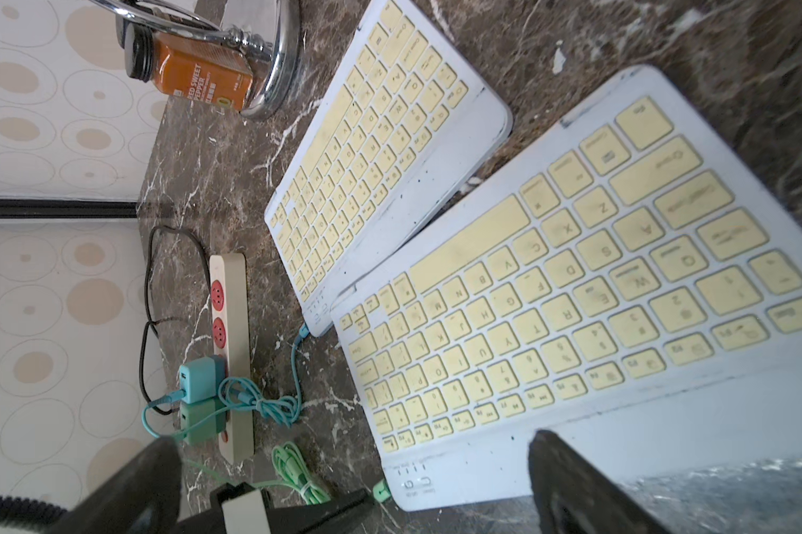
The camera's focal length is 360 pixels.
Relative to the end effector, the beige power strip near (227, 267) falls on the left.
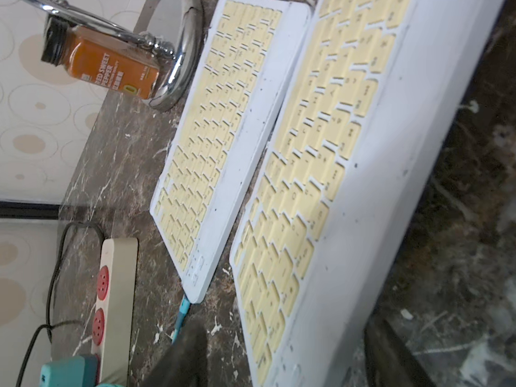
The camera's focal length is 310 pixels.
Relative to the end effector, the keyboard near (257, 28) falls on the left.
